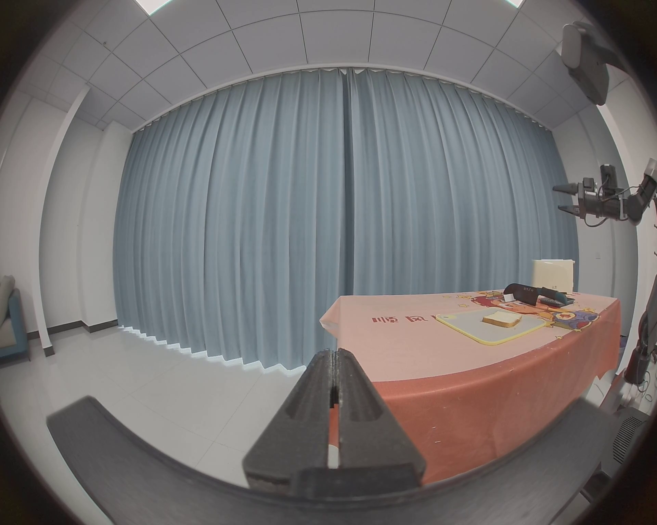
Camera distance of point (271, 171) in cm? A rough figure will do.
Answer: 125 cm
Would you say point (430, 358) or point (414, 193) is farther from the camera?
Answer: Point (414, 193)
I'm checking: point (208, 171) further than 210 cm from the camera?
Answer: No
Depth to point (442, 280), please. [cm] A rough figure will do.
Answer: 119 cm
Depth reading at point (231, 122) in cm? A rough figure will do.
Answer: 129 cm
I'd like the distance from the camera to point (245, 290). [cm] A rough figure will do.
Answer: 131 cm
